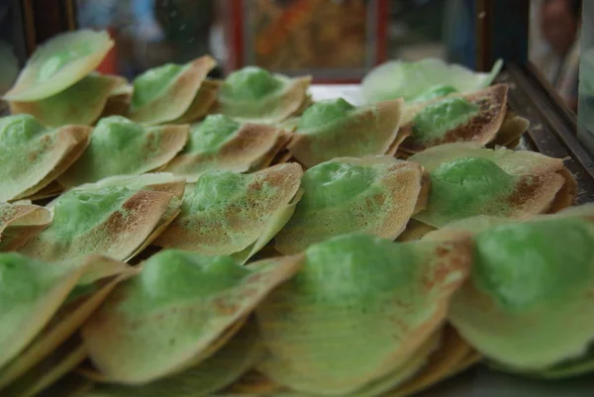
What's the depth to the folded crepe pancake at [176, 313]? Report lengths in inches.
17.7in

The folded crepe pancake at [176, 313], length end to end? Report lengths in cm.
9.0cm

